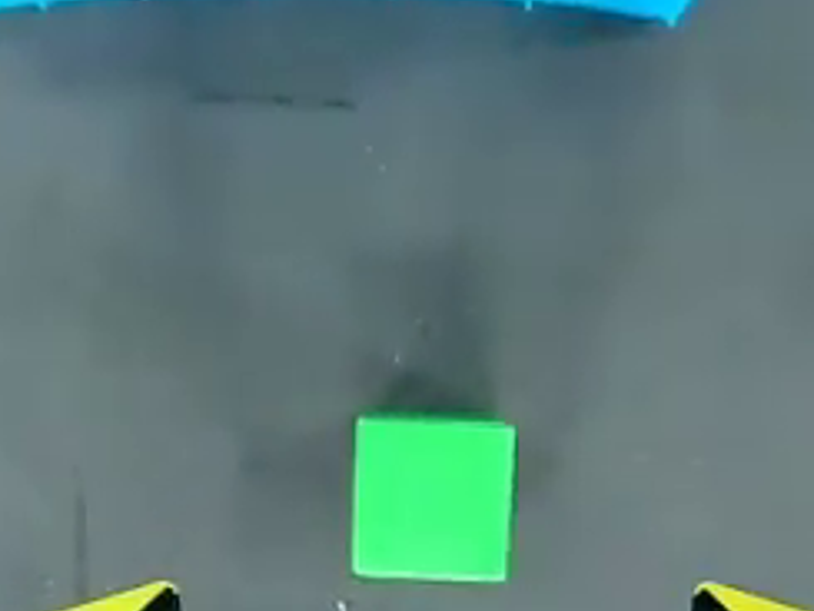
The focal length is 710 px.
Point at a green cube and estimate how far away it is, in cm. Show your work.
Location: (433, 473)
Edges: (430, 580), (435, 418)
Apparent size = √((435 − 430)² + (580 − 418)²) = 162 px
Actual size ≈ 3.0 cm
Distance from the camera = focal length × actual size ÷ apparent size = 710 × 3.0 ÷ 162 = 13.1 cm
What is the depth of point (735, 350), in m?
0.156
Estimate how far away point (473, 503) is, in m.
0.125
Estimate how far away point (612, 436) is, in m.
0.154
